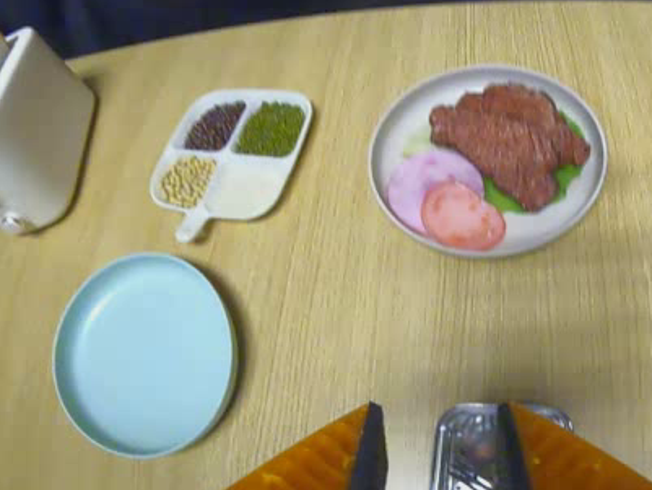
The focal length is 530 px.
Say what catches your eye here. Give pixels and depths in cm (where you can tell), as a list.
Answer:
- white toaster (10, 134): 49.6 cm
- metal cutlery holder (467, 474)
- pale blue plate (145, 354): 46.5 cm

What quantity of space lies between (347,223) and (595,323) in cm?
22.9

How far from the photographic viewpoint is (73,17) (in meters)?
0.89

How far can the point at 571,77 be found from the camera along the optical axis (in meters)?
0.46

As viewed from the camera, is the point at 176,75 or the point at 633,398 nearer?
the point at 633,398

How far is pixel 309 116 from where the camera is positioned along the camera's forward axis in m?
0.53

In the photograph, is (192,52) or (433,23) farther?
(192,52)

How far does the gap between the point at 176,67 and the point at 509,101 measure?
45.5 centimetres

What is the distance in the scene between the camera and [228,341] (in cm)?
41.6

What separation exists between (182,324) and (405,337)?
0.654ft

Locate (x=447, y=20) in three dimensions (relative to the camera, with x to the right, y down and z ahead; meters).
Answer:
(0.132, -0.298, 0.553)

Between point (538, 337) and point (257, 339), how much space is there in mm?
229

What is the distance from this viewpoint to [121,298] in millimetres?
495

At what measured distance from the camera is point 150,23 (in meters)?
0.84

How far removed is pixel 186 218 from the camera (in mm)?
507

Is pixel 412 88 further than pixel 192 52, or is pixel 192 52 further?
pixel 192 52

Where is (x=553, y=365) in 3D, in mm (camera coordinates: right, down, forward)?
(160, 104, 352)

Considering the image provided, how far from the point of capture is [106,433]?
43.1cm
